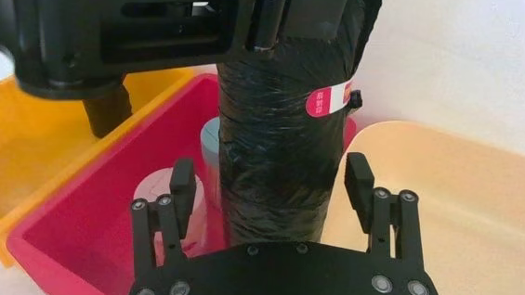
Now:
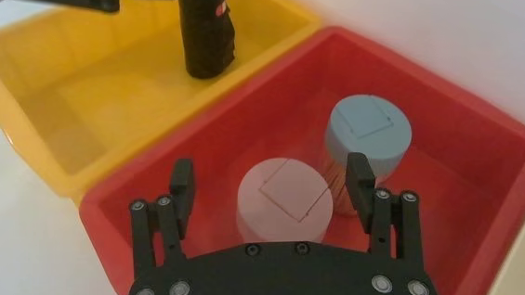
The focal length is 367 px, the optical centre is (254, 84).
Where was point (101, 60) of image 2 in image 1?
[10, 136]
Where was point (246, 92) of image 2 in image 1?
[142, 130]
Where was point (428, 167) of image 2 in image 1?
hidden
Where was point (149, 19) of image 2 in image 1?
hidden
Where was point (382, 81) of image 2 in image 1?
hidden
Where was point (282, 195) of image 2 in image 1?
[172, 189]
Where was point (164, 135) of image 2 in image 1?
[76, 174]
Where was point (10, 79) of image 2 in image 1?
out of view
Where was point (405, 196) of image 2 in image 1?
on the gripper
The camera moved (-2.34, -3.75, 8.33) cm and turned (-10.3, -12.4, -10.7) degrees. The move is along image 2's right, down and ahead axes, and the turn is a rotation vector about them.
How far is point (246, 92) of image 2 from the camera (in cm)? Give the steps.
Same point in image 1: (142, 130)
Lens distortion: small
Without the rotation = (142, 130) rotated by (10.3, 12.4, 10.7) degrees = (224, 50)
Parallax in y = 50 - 92 = -42 px
Pixels from centre = 50 - 84 = -34 px
Depth = (focal length · move down - pixels from centre · move ahead) / parallax = (367 · (-3.75) - (-34) · 8.33) / (-42) = (-1376.25 - (-283.22)) / (-42) = -1093.03 / (-42) = 26.0 cm
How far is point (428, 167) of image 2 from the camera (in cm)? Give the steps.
Same point in image 1: hidden, so can't triangulate
Estimated depth ≈ 29.8 cm
